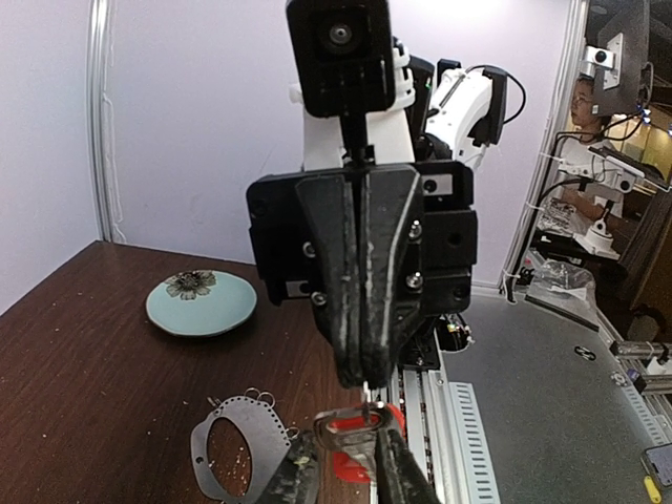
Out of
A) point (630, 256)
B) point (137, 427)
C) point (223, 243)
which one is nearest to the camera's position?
point (137, 427)

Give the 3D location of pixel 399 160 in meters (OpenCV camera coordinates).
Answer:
(0.025, -0.047, 0.157)

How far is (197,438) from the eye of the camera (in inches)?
14.37

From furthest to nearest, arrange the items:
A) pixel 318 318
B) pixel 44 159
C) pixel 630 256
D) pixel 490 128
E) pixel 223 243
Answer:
pixel 630 256, pixel 223 243, pixel 44 159, pixel 490 128, pixel 318 318

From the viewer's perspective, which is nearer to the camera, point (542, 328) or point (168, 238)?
point (542, 328)

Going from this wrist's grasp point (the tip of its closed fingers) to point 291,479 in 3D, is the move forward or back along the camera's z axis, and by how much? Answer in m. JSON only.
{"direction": "back", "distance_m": 0.028}

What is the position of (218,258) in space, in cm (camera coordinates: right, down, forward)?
(-30.9, -0.9, 82.1)

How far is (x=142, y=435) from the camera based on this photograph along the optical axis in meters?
0.348

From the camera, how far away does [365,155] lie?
0.152m

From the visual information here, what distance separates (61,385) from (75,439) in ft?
0.338

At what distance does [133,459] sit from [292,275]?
34.9 cm

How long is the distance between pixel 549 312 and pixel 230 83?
85.9cm

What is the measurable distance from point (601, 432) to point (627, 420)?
0.081m

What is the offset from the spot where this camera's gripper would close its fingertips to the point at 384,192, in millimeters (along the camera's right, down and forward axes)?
(12, -76, 25)

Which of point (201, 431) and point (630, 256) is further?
point (630, 256)

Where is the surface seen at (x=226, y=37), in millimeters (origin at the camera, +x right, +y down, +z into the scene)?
(-243, -456, 588)

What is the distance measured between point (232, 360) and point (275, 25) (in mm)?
615

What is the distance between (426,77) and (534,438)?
0.478 meters

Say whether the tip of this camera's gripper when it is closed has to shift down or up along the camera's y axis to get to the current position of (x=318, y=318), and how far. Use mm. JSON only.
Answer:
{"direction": "up", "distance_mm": 29}

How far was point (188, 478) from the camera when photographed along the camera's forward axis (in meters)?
0.315

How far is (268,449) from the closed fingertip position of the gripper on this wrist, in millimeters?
334

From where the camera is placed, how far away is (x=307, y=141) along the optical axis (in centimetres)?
15.3

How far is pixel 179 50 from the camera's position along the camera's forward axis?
23.69 inches

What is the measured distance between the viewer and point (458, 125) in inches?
12.79

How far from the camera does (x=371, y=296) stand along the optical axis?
0.087 metres

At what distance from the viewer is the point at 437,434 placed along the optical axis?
0.417 m
